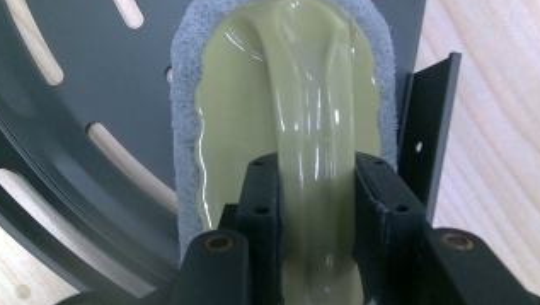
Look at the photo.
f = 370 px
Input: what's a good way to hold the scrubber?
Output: grip it by the sides of its raised handle and keep the pad facing down.
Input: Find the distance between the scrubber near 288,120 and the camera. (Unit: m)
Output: 0.092 metres from the camera.
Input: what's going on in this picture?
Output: a black gripper has its jaws around the glossy olive green handle of a scrubber with a grey pad, over a dark slotted tray-like piece on a pale wooden surface.
